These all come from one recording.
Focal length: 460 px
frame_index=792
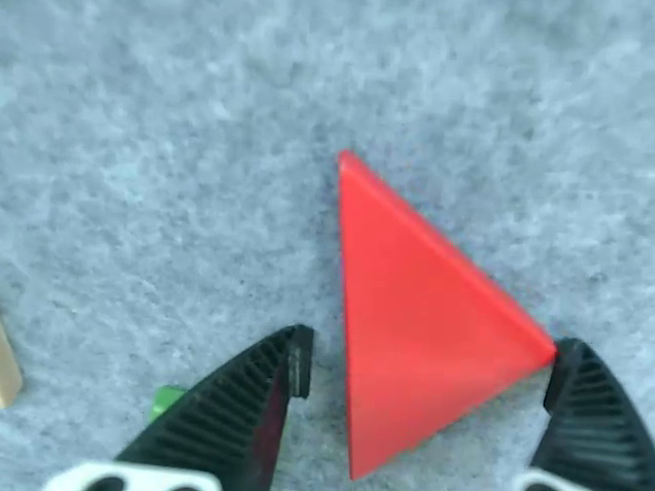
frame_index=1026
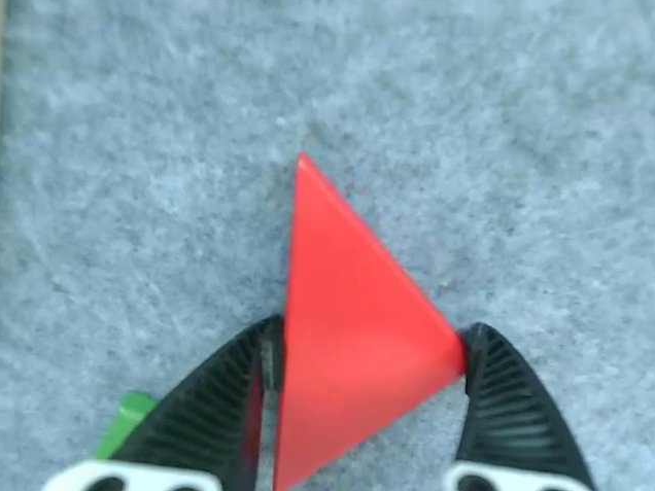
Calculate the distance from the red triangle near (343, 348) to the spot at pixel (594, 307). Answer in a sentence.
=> The red triangle near (343, 348) and the spot at pixel (594, 307) sit about 63 mm from each other.
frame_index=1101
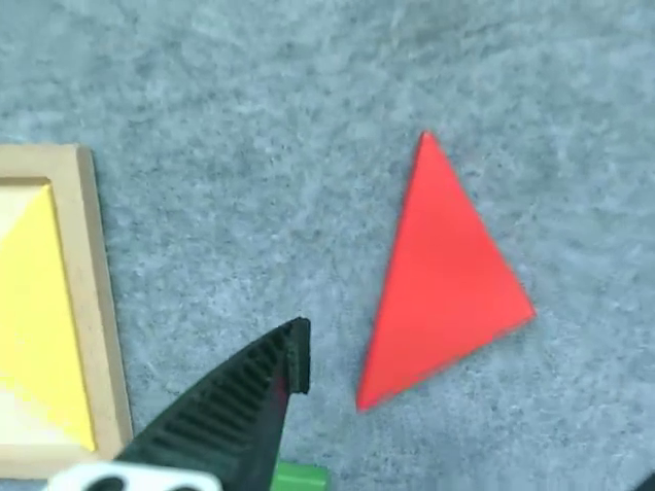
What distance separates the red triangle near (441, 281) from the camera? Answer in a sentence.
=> The range from the camera to the red triangle near (441, 281) is 146 mm.
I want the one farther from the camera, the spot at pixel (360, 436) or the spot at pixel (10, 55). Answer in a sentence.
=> For the spot at pixel (360, 436) versus the spot at pixel (10, 55), the deeper object is the spot at pixel (360, 436).
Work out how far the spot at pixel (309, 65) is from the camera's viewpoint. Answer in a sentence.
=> The distance between the camera and the spot at pixel (309, 65) comes out to 138 mm.
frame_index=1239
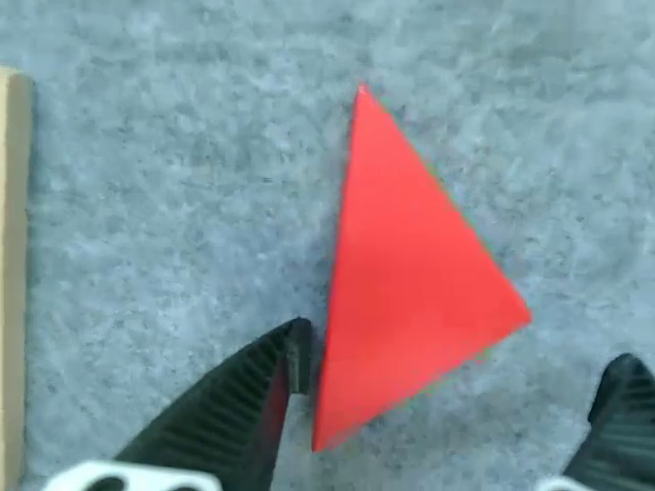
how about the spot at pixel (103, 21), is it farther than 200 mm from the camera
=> Nope
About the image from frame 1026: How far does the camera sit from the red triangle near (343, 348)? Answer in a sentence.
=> The red triangle near (343, 348) sits 108 mm from the camera.
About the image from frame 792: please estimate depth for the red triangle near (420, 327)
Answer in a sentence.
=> From the lens, the red triangle near (420, 327) is about 99 mm away.
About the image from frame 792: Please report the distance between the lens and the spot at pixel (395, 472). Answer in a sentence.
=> The photo places the spot at pixel (395, 472) at a depth of 138 mm.
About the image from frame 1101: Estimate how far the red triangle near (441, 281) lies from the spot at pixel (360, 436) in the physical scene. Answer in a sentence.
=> The straight-line distance between the spot at pixel (360, 436) and the red triangle near (441, 281) is 67 mm.
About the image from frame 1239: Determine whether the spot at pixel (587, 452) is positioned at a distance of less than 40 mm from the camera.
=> Nope
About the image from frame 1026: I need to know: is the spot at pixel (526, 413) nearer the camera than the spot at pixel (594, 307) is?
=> Yep
